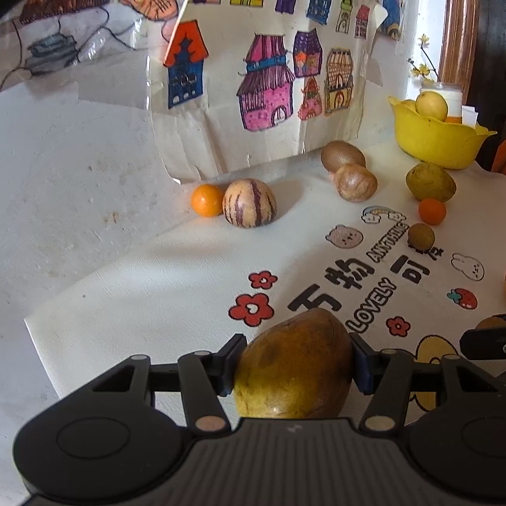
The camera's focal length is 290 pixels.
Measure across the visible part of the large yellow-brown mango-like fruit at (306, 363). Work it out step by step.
True size ≈ 4.8 cm
Edge pixels: (238, 363), (352, 363)
Size in the image = 352 - 238 = 114 px
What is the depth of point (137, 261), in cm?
22.8
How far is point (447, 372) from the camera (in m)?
0.08
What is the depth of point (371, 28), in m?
0.34
